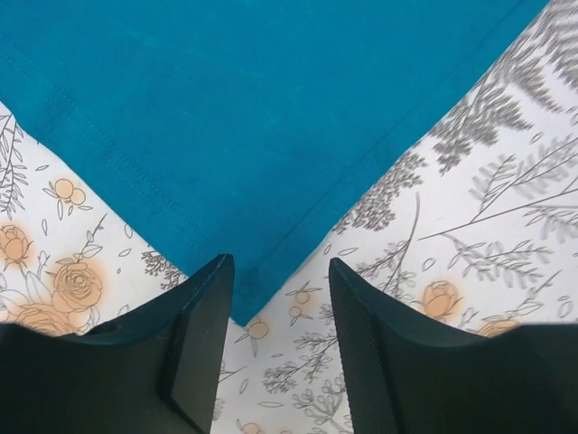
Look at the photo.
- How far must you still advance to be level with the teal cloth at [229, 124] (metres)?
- 0.053 m
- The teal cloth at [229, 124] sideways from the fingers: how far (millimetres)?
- 22 mm left
